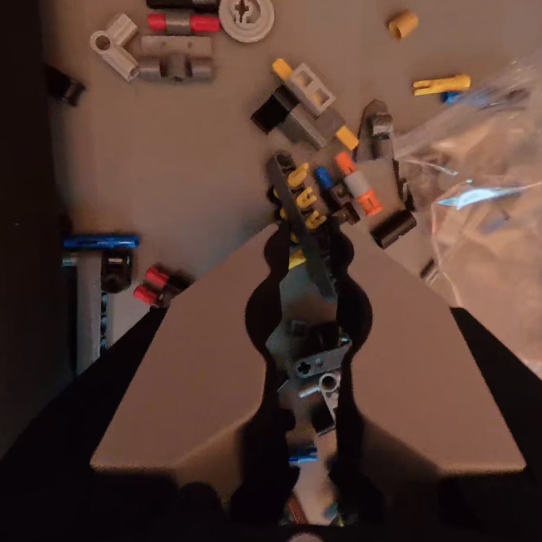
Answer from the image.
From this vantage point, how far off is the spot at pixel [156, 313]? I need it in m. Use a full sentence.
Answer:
From the lens, the spot at pixel [156, 313] is about 0.095 meters away.
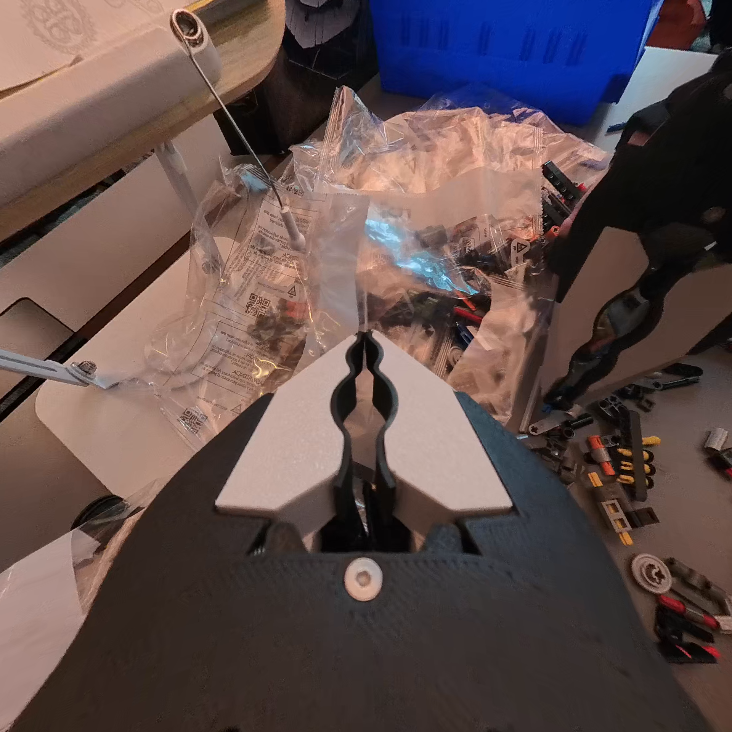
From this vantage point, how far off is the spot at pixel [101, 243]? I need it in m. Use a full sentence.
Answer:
From the lens, the spot at pixel [101, 243] is about 0.343 meters away.
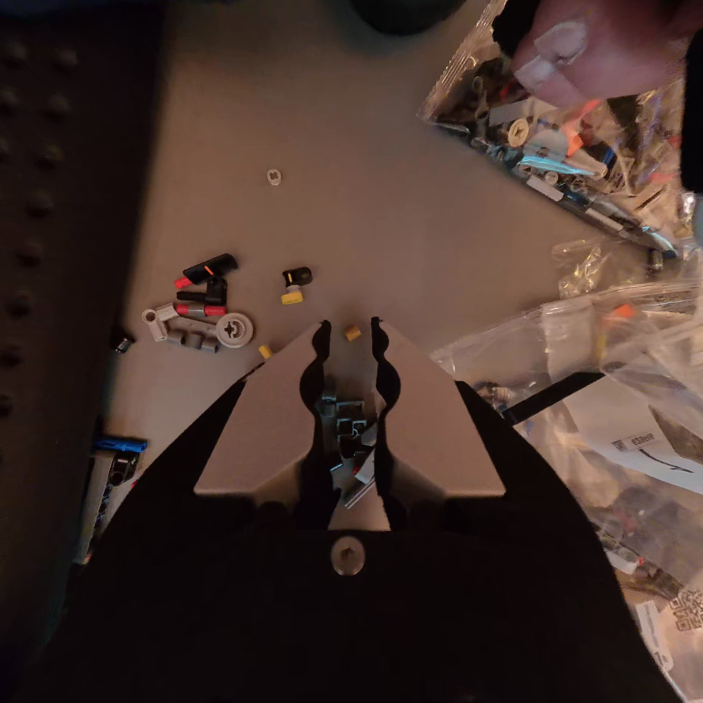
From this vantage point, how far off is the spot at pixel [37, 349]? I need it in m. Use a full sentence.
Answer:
From the lens, the spot at pixel [37, 349] is about 0.129 meters away.
